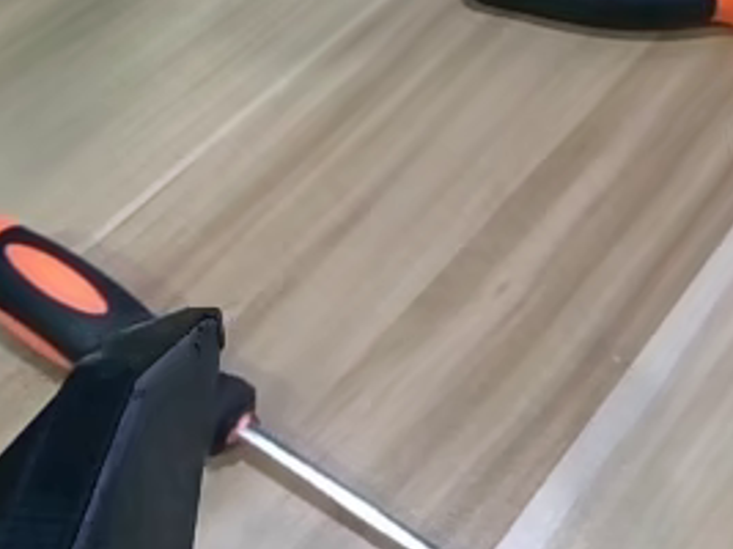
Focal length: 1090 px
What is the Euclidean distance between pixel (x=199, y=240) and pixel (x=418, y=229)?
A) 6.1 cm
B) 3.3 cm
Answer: A
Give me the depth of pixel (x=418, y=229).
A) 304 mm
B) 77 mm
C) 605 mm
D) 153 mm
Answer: A
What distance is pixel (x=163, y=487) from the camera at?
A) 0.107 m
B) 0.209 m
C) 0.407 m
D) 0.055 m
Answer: A
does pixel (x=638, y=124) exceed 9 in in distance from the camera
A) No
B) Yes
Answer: B
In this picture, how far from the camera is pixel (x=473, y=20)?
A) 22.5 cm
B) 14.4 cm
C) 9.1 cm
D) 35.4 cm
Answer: D
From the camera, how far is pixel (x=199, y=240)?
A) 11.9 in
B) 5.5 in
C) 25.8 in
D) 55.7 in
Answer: A
